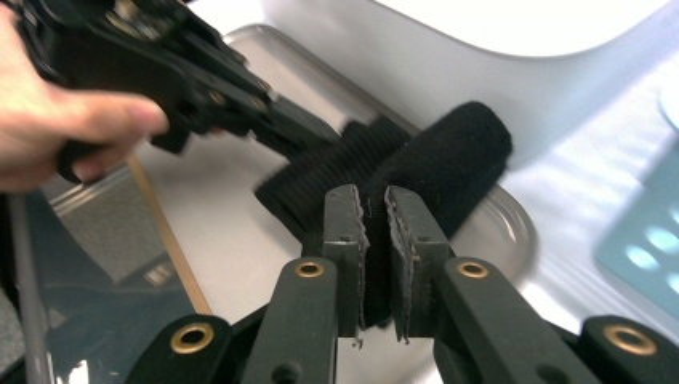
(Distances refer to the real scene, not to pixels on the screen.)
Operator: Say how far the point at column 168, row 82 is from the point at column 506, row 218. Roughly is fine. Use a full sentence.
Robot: The distance separating the point at column 168, row 82 and the point at column 506, row 218 is roughly 17 centimeters.
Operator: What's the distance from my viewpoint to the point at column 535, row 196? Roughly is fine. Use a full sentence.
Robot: The estimated depth of the point at column 535, row 196 from the camera is 18 centimeters.
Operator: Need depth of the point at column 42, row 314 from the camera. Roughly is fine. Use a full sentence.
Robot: Seen from the camera, the point at column 42, row 314 lies at a depth of 18 centimeters.
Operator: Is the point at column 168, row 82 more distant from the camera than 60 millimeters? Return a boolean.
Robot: true
